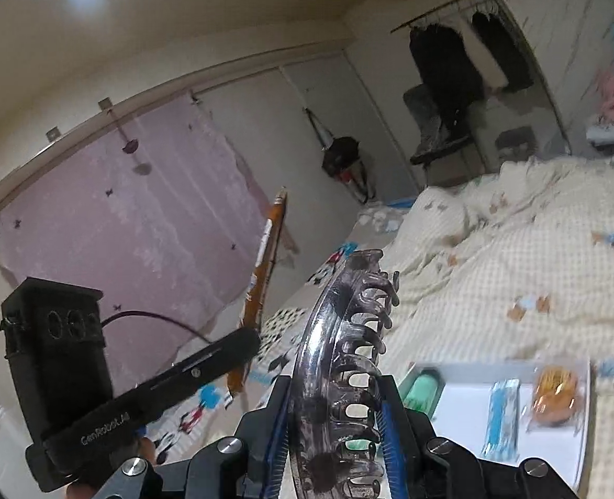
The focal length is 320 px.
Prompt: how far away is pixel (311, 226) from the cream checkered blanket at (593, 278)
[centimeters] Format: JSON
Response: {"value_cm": 180.3}

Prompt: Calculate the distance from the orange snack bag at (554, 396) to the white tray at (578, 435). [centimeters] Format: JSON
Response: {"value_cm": 5.5}

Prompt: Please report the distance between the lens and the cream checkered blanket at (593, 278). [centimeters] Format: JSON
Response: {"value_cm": 34.9}

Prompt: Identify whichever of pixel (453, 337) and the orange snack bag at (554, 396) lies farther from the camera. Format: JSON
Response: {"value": "pixel (453, 337)"}

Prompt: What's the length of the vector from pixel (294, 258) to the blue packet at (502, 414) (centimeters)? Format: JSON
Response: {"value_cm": 172.1}

